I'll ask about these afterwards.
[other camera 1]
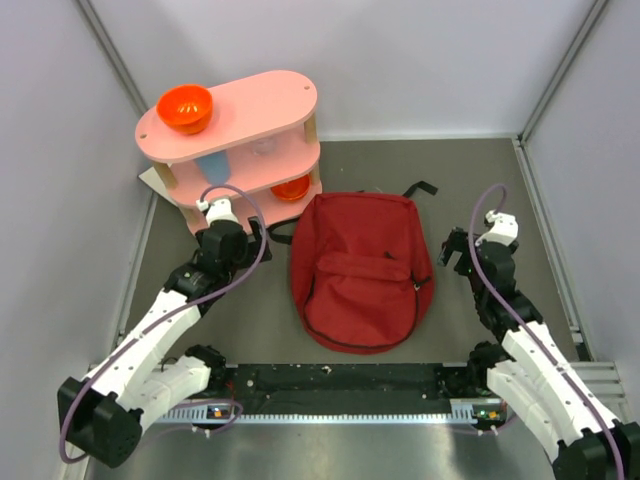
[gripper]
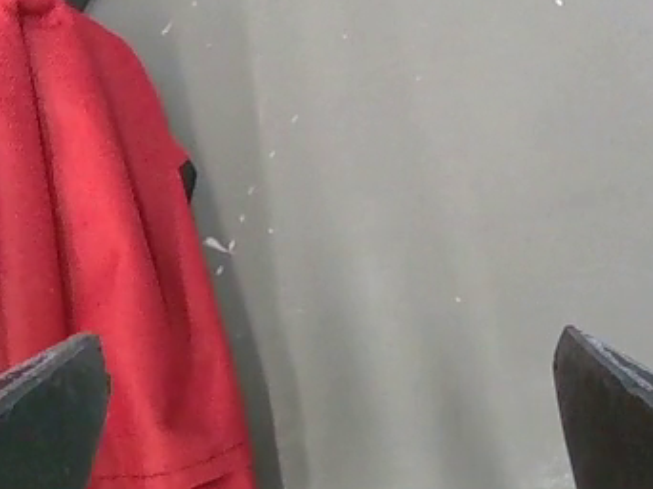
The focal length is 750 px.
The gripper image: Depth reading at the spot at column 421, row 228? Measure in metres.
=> 0.285
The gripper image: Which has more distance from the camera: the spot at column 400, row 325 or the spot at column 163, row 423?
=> spot at column 400, row 325
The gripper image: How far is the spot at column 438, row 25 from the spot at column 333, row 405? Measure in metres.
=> 0.161
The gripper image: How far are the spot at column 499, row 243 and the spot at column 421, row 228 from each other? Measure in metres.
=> 0.030
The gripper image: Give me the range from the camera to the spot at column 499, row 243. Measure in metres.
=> 0.278
